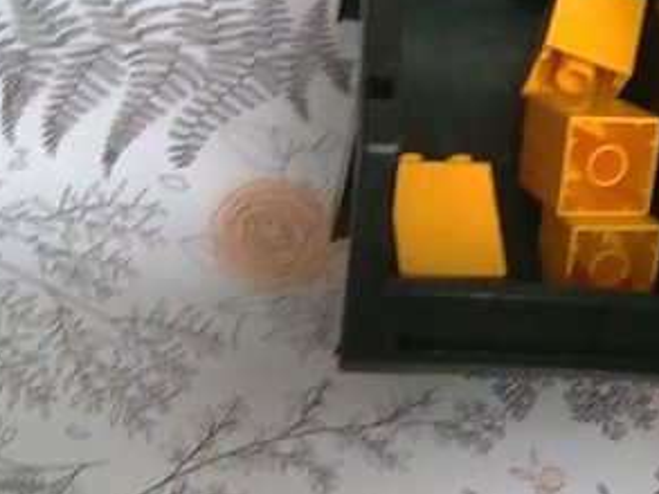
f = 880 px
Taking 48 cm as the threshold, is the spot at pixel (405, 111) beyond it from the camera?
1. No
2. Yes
1
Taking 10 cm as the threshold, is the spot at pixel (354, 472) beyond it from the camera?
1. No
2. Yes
2
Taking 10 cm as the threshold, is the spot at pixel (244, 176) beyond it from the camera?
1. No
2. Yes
2
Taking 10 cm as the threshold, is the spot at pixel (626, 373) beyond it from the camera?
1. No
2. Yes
2
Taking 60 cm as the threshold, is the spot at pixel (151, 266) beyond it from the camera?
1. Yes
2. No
2
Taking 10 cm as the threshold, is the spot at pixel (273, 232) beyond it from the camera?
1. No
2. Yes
2
